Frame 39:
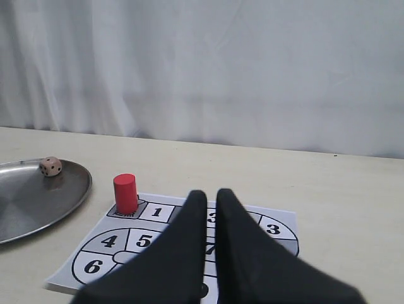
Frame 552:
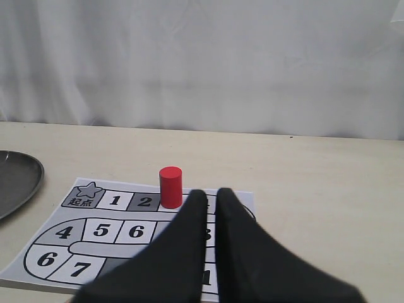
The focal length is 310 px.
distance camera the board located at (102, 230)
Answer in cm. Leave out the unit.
42.4

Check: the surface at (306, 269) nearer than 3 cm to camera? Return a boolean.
false

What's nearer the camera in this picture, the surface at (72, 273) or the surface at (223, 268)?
surface at (223, 268)

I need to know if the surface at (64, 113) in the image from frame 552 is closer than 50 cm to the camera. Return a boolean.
false

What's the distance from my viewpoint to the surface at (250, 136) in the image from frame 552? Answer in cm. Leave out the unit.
70.6

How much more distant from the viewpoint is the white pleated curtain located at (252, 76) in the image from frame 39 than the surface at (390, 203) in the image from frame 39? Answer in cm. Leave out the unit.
13.5

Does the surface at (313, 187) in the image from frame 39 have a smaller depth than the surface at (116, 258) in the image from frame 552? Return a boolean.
false

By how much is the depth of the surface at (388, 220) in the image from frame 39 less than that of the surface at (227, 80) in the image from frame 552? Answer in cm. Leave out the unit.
19.0

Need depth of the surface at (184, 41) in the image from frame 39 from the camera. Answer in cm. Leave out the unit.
65.8

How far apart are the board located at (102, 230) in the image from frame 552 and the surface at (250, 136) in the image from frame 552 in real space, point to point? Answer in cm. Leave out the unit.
39.7

